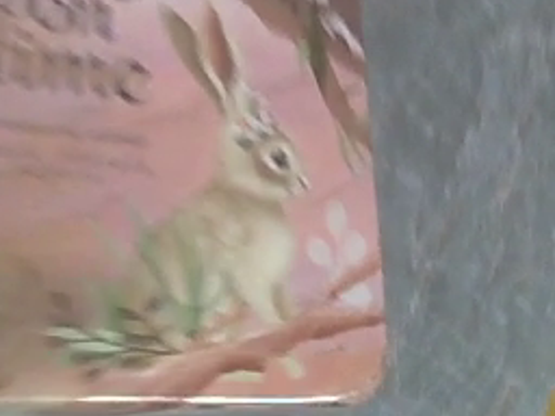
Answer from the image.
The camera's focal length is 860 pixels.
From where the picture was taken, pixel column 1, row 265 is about 17.4 cm away.
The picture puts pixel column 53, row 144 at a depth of 18.6 cm.
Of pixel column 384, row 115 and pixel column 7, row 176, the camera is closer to pixel column 7, row 176.
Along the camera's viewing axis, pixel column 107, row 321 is 18.1 cm out.
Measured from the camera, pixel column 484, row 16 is 38.4 cm away.
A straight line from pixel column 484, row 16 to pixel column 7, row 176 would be 26.7 cm long.
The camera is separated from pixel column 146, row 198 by 19.2 cm.
